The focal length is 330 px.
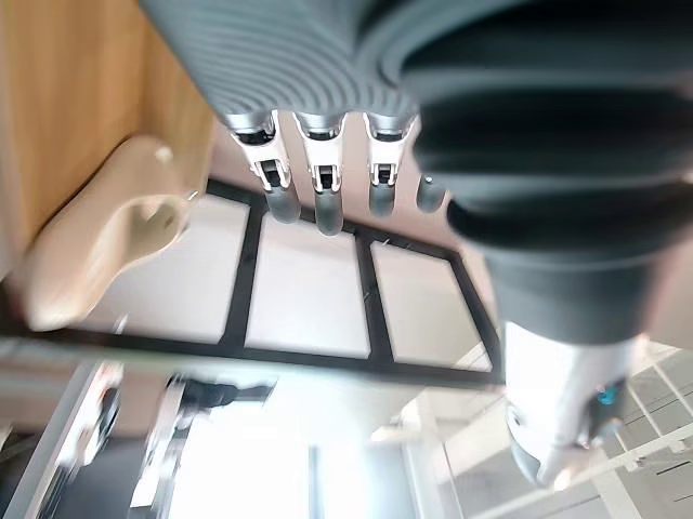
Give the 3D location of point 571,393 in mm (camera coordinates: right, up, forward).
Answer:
(78, -45, 117)

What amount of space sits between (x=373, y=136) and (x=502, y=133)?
99mm

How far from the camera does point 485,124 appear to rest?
6.2cm

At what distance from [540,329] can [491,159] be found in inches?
1.48

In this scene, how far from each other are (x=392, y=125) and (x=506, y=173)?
74mm

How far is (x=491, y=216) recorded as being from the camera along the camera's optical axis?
63 mm

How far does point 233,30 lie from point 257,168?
0.11 meters

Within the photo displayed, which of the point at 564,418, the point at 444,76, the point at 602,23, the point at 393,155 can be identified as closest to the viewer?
the point at 602,23

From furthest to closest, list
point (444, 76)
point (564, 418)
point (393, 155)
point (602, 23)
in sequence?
point (393, 155) → point (564, 418) → point (444, 76) → point (602, 23)

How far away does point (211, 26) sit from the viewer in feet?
0.20

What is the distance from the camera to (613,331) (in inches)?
2.47

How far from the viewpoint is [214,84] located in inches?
3.21

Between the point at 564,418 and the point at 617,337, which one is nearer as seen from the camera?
the point at 617,337

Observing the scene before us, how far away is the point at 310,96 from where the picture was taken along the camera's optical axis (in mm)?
78

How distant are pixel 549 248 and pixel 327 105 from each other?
0.195 feet

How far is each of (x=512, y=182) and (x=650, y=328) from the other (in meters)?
0.06

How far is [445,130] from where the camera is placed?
0.07m

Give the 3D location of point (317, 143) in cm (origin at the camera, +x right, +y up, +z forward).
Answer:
(-1.9, 6.4, 16.7)

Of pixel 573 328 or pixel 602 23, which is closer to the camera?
pixel 602 23

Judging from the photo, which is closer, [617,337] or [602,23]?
[602,23]

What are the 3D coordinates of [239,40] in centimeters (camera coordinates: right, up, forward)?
(-2.3, 4.5, 6.4)

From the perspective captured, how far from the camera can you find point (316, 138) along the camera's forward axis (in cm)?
16.2

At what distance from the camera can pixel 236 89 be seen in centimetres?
8.2
